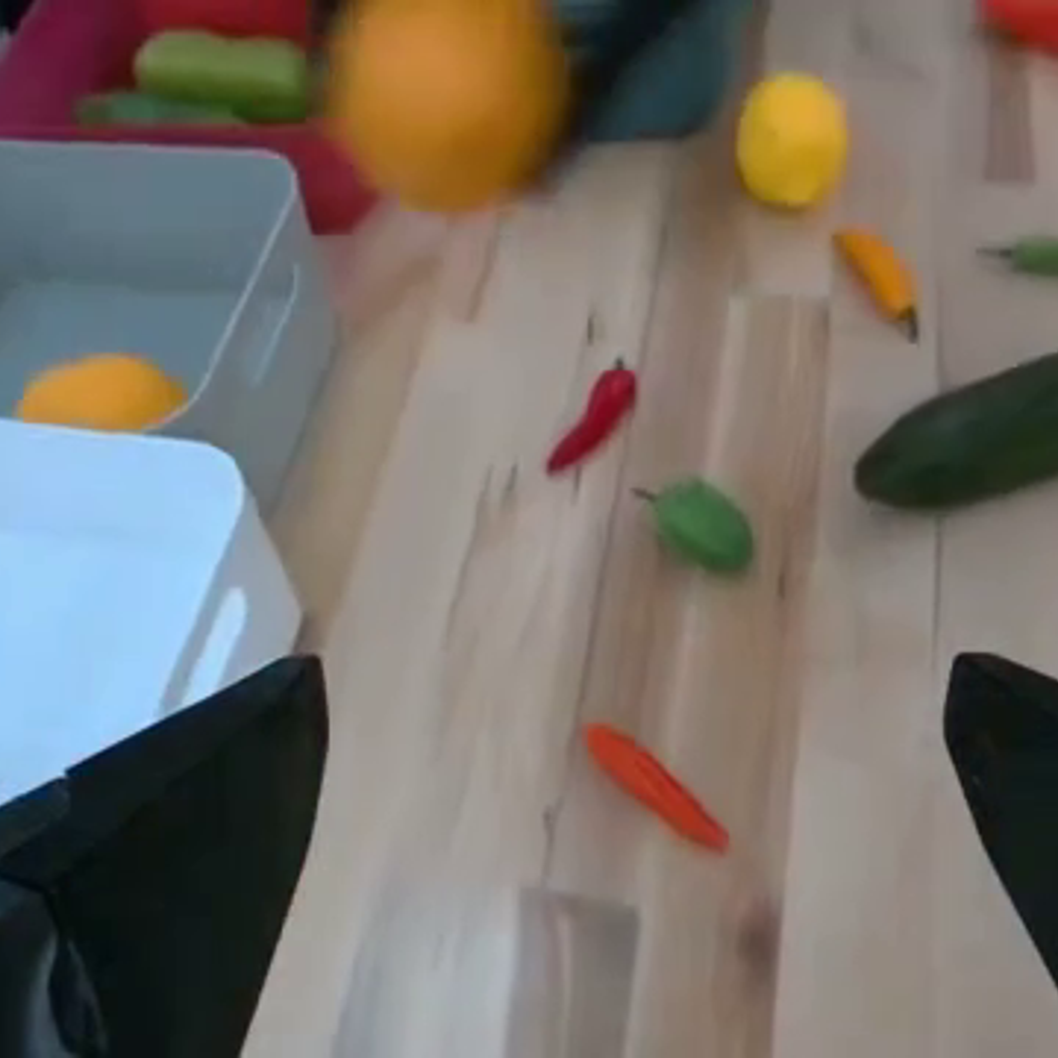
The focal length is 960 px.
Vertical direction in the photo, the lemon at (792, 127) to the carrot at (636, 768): down.
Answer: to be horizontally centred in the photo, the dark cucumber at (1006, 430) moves left.
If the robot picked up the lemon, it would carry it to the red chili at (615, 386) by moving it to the left in the frame.
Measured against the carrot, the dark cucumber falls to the right in the image.
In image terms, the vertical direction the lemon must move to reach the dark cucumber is down.
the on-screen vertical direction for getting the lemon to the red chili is down
